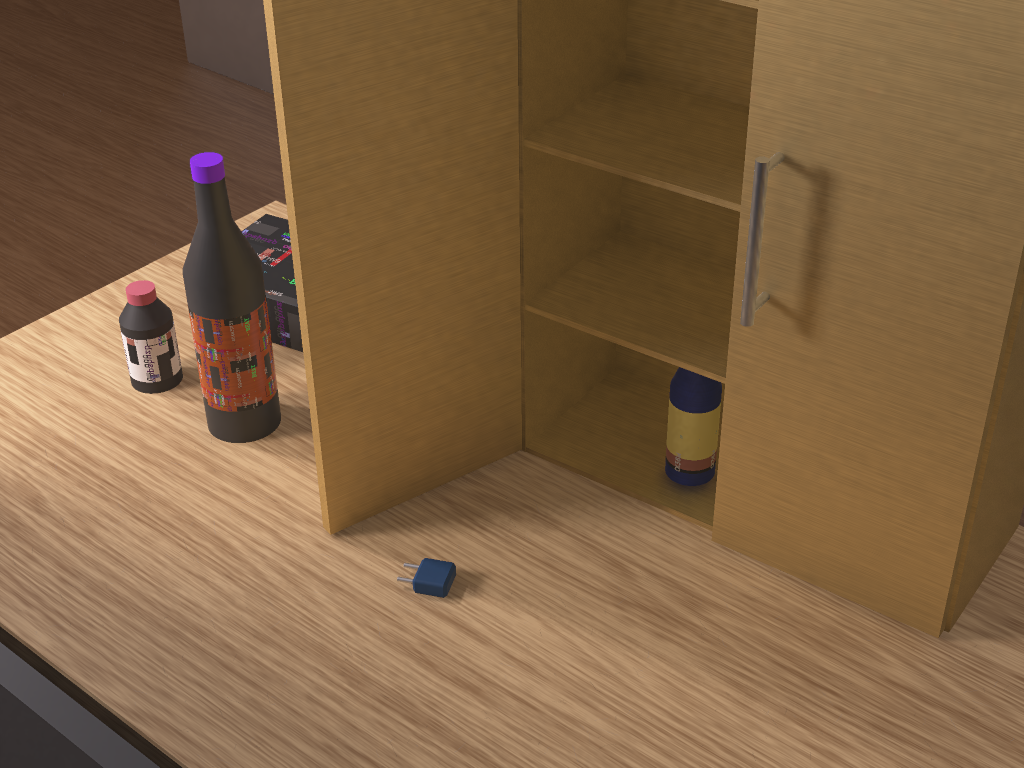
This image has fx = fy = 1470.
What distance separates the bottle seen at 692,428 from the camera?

1.39 m

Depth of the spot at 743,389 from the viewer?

1.25 m

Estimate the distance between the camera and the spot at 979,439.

1.14 m

